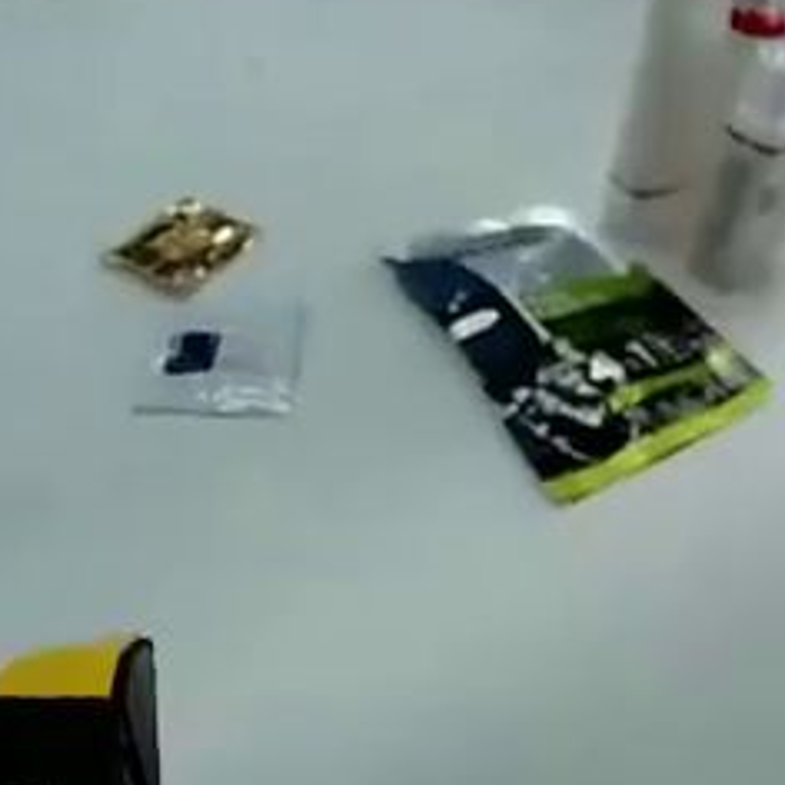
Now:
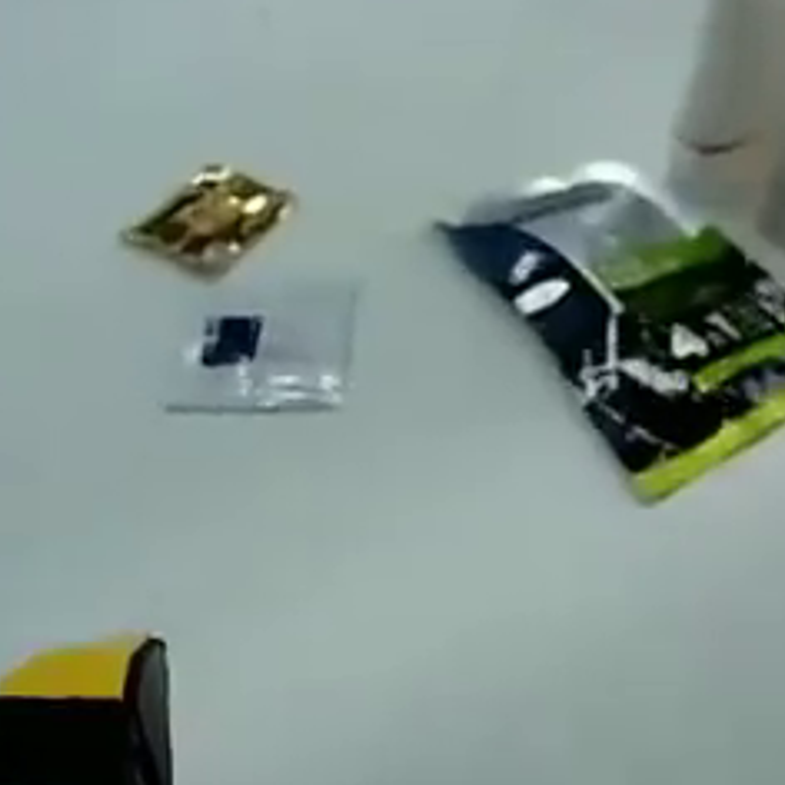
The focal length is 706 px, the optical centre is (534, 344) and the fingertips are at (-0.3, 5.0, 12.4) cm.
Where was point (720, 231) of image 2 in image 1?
[647, 268]
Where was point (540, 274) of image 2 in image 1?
[473, 304]
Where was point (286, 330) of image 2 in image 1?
[244, 345]
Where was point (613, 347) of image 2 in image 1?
[538, 370]
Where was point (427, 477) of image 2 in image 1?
[361, 478]
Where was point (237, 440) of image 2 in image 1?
[198, 444]
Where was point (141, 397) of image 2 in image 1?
[111, 402]
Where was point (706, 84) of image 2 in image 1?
[638, 132]
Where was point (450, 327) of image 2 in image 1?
[390, 350]
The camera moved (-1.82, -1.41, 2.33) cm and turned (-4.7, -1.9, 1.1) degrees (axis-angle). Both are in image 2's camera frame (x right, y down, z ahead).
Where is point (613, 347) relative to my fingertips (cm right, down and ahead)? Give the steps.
Same point in image 1: (538, 370)
Lens distortion: small
With the camera's turn undone = (538, 370) rotated by (4.7, 1.9, -1.1) degrees = (561, 312)
Disparity in x = 561 − 613 = -52 px
Pixels from centre = 561 − 534 = 27 px
Depth = (focal length × move right − pixels from centre × move ahead) / disparity = (706 × (-1.82) − 27 × 2.33) / (-52) = (-1284.92 − 62.91) / (-52) = -1347.83 / (-52) = 25.9 cm
Right of the camera = (x − centre x) × depth / focal length = (613 − 534) × 25.9 / 706 = 2.9 cm
Down from the camera = (y − centre y) × depth / focal length = (347 − 344) × 25.9 / 706 = 0.1 cm
From the fingertips = (right, down, depth) − fingertips = (2.9, 0.1, 25.9) − (-0.3, 5.0, 12.4) = (3.2, -4.9, 13.5) cm
Is that point where the fingertips would close? no
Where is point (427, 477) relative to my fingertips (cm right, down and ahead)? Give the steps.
Same point in image 1: (361, 478)
Lens distortion: small
With the camera's turn undone = (361, 478) rotated by (4.7, 1.9, -1.1) degrees = (390, 421)
Disparity in y = 421 − 477 = -56 px
Pixels from centre = 421 − 344 = 77 px
Depth = (focal length × move down − pixels from centre × move ahead) / disparity = (706 × (-1.41) − 77 × 2.33) / (-56) = (-995.46 − 179.41) / (-56) = -1174.87 / (-56) = 21.0 cm
Right of the camera = (x − centre x) × depth / focal length = (427 − 534) × 21.0 / 706 = -3.2 cm
Down from the camera = (y − centre y) × depth / focal length = (477 − 344) × 21.0 / 706 = 4.0 cm
From the fingertips = (right, down, depth) − fingertips = (-3.2, 4.0, 21.0) − (-0.3, 5.0, 12.4) = (-2.9, -1.0, 8.6) cm
Is that point where the fingertips would close? no
